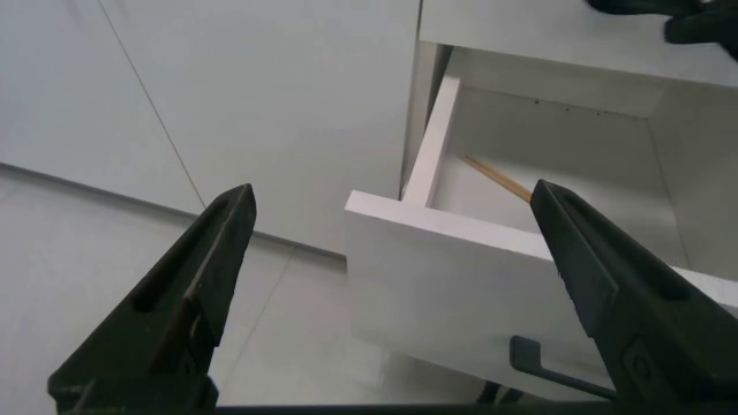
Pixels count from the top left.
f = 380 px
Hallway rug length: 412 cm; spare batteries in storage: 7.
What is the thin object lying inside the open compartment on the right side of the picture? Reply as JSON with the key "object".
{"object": "thin brown wooden-looking stick"}
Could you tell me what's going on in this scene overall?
A white drawer stands open on the right, with a thin brown stick inside and a dark handle on its front. Plain white panels and a pale tiled floor fill the left side. Two dark gripper fingers reach in from the bottom of the view.
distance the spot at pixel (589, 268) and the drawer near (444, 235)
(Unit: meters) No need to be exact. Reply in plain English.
Straight-line distance, the spot at pixel (589, 268) to the drawer near (444, 235): 0.12 m.
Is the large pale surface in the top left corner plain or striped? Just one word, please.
Plain
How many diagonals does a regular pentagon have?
A regular pentagon has five diagonals.
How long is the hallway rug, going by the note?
412 cm
